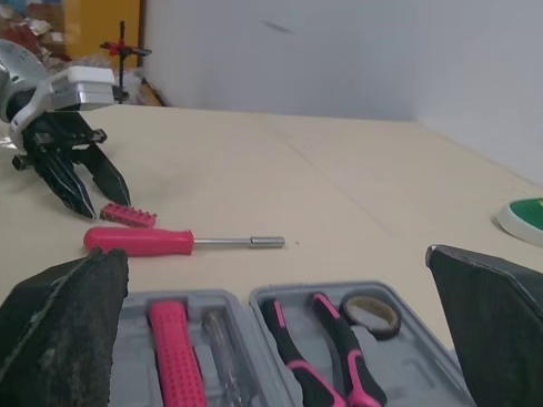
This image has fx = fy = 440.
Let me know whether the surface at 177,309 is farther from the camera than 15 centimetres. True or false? True
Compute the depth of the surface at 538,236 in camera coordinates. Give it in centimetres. That's 51.4 centimetres.
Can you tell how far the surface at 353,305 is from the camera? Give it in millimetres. Roughly 327 millimetres from the viewpoint.
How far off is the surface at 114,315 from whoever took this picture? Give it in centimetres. It's about 8.8 centimetres away.
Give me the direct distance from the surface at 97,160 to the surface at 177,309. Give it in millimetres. My estimate is 211 millimetres.
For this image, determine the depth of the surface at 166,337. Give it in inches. 9.9 inches.
